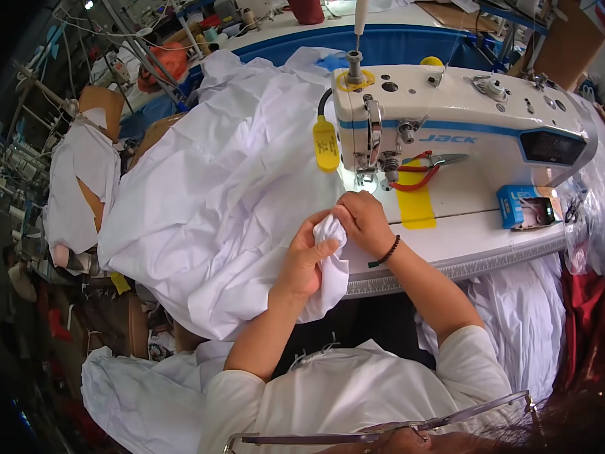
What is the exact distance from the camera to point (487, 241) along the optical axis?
322 millimetres

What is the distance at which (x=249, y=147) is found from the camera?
0.502 meters

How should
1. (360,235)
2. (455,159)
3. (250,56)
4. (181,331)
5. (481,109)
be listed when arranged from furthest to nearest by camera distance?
(250,56)
(181,331)
(455,159)
(360,235)
(481,109)

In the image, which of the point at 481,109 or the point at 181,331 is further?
the point at 181,331

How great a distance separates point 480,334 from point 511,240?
212mm

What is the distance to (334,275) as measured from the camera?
1.054 feet

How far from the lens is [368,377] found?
0.259m

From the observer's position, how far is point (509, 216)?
30.0 centimetres

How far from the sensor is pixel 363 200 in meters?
0.311

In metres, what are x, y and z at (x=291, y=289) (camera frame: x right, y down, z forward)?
(-0.016, 0.085, 0.309)

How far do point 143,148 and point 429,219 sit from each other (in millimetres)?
878

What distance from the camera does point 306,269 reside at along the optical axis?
303mm

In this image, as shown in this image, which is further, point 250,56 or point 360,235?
point 250,56

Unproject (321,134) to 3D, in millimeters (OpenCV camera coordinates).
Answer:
(21, -108, 256)

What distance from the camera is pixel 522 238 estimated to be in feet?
1.000

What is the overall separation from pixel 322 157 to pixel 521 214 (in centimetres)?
38.0

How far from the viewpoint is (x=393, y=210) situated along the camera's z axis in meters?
0.390

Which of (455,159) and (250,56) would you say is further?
(250,56)

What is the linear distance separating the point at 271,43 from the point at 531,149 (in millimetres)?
885

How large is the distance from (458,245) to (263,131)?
1.566 feet

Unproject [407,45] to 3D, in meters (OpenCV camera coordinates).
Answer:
(0.389, -0.720, 0.635)

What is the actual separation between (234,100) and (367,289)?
1.968 ft

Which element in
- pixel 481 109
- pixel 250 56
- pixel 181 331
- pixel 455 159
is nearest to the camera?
pixel 481 109
